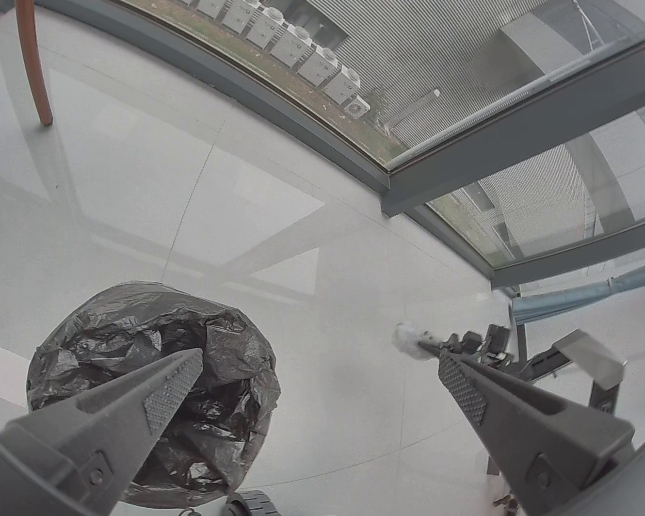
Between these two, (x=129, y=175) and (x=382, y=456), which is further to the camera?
(x=382, y=456)

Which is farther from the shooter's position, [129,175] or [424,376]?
[424,376]

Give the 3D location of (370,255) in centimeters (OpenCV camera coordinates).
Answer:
(16.0, -0.7, 83.7)

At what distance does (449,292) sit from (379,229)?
22.46 inches

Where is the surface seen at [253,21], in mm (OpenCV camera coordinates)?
(-175, -610, 467)

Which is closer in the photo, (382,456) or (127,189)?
(127,189)

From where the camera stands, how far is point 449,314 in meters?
1.125

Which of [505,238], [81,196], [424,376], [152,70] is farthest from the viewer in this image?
[505,238]

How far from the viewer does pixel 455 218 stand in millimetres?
1172

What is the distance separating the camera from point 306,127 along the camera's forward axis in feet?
2.361

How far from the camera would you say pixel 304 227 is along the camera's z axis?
2.235ft

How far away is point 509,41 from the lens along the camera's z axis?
0.398m

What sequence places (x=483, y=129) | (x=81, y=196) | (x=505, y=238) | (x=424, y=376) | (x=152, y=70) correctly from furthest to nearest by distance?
(x=505, y=238)
(x=424, y=376)
(x=483, y=129)
(x=152, y=70)
(x=81, y=196)

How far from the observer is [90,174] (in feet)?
1.108

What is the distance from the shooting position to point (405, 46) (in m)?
0.507

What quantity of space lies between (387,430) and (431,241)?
852mm

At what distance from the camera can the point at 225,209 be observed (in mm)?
530

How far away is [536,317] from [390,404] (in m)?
2.239

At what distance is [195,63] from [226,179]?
34.8 centimetres

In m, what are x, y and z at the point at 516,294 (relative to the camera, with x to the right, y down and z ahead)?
(1.968, 0.403, 2.189)

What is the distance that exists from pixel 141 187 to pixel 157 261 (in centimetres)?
15.2

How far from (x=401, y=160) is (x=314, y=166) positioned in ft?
1.167

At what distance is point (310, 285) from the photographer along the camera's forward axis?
651mm
